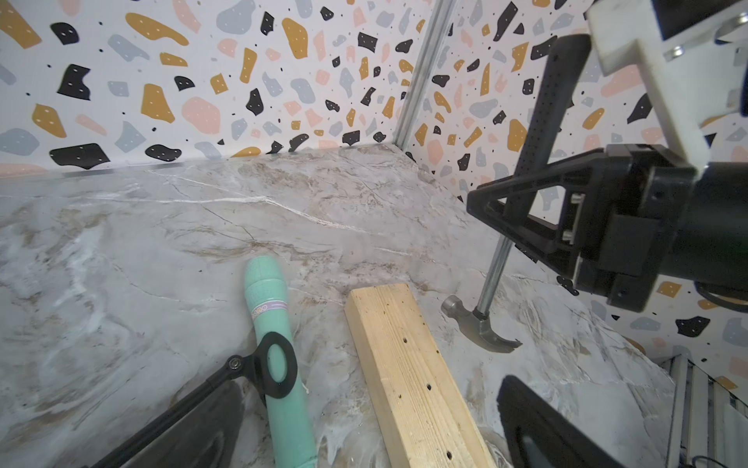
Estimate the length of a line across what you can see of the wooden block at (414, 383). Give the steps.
Actual size ≈ 8.4 cm
Opposite edges: (373, 404), (447, 367)
Size in the image = √((447 - 373)² + (404 - 367)²) = 83 px
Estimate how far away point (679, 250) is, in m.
0.126
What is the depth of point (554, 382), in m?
0.348
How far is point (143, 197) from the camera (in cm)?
37.0
